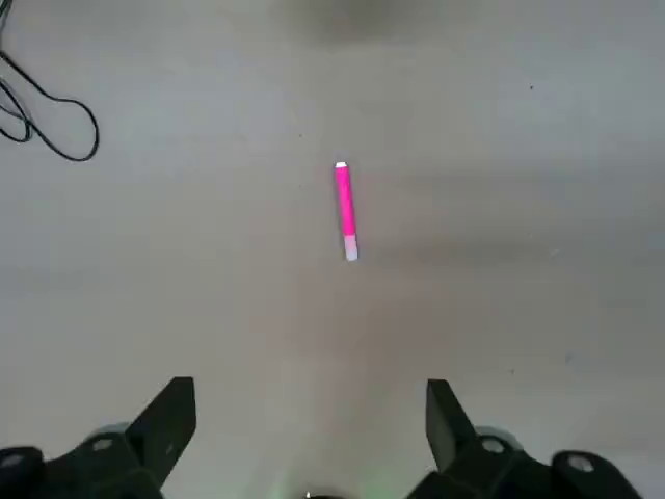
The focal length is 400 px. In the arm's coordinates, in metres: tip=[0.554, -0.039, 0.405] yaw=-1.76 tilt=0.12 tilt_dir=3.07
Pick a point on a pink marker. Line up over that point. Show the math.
Pink marker: at (345, 210)
Where the gripper would land: (329, 220)
Gap right in the image ≈ 0.022 m
Gap up in the image ≈ 0.015 m
Image right, in the arm's axes = (cos(yaw), sin(yaw)) = (cos(-1.76), sin(-1.76)) = (-0.188, -0.982)
Image up, in the arm's axes = (-sin(yaw), cos(yaw)) = (0.982, -0.188)
Move = gap right · image right + gap up · image up = 0.022 · (-0.188, -0.982) + 0.015 · (0.982, -0.188) = (0.011, -0.024) m
New position = tip + move = (0.554, -0.039) + (0.011, -0.024) = (0.565, -0.063) m
Length of the move = √(0.011² + (-0.024)²) = 0.026 m
Lined up already (within 0.02 m)? 0.026 ≥ 0.02, so no
